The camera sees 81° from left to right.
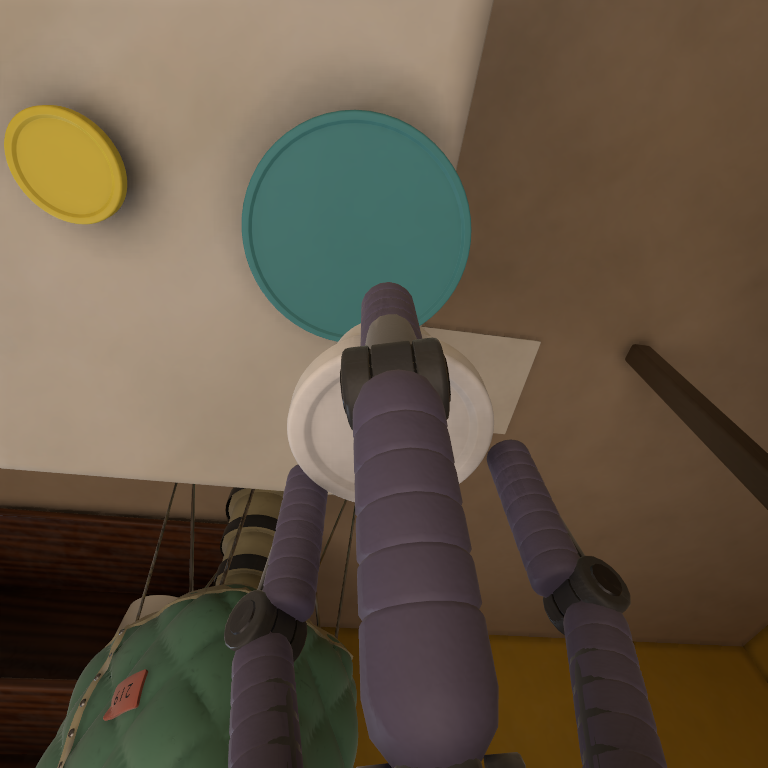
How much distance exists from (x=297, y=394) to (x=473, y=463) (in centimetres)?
5.7

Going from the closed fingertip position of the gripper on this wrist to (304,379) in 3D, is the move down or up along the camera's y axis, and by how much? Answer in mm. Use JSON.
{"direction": "up", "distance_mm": 18}

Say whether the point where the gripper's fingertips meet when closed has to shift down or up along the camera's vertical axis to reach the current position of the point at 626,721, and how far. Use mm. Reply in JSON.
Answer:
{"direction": "down", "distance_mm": 44}

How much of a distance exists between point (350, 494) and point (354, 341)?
0.052 meters

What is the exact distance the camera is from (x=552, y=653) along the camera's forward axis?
7.114ft

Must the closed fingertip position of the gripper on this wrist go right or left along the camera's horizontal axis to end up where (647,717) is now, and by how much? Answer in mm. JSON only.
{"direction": "right", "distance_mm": 42}

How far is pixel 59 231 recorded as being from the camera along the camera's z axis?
358mm

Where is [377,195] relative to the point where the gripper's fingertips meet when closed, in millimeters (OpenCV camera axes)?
(-10, -145, 175)

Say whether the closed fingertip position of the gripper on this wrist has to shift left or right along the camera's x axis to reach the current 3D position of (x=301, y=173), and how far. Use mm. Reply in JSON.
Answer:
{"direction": "left", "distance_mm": 61}

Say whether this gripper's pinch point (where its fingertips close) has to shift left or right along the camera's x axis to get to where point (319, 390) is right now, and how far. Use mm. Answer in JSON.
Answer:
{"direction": "left", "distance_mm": 23}

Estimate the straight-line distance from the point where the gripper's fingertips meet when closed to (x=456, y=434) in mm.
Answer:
16

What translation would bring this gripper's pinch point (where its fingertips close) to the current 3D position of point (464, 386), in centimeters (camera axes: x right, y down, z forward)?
(1.6, -1.6, -1.0)

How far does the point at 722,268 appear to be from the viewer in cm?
119.6

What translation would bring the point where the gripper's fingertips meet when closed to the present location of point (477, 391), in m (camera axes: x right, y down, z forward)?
(0.020, -0.014, -0.009)

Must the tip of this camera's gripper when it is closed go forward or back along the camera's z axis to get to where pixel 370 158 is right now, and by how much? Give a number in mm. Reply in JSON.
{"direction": "forward", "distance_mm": 162}

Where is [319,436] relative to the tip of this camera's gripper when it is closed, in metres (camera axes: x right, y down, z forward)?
(-0.025, -0.001, 0.000)

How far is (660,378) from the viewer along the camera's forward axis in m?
1.180

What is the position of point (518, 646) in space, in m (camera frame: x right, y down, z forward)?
(0.652, 1.273, 2.171)

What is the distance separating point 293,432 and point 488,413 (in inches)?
2.19

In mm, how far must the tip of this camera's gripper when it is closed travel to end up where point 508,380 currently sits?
1285
